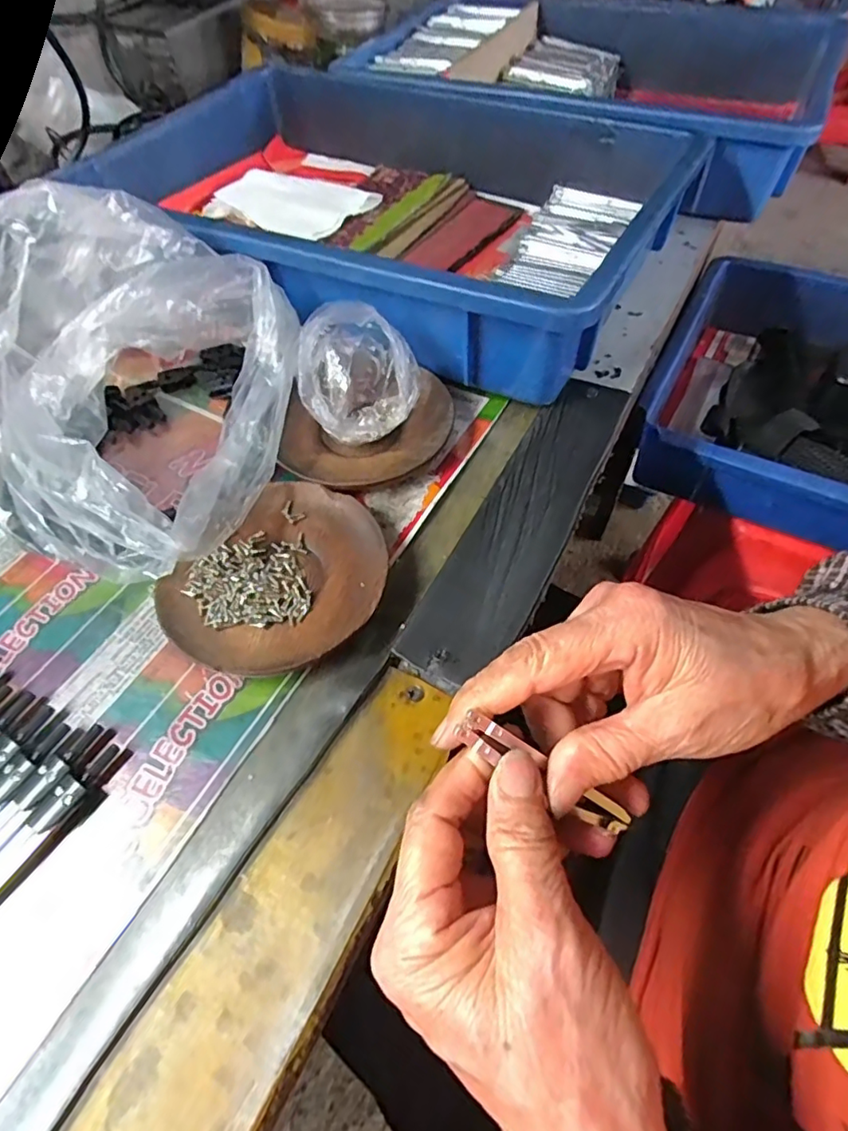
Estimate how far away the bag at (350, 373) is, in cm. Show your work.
Endpoints: (357, 301), (357, 445)
True size ≈ 8.7 cm
Apparent size = 445 − 301 = 144 px
Focal length ≈ 560 px
Distance = focal length × true size ÷ apparent size = 560 × 8.7 ÷ 144 = 33.8 cm
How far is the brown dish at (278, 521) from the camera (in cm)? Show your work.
Endpoints: (192, 660), (366, 509)
True size ≈ 11.9 cm
Apparent size = √((366 − 192)² + (660 − 509)²) = 230 px
Distance = focal length × true size ÷ apparent size = 560 × 11.9 ÷ 230 = 29.0 cm
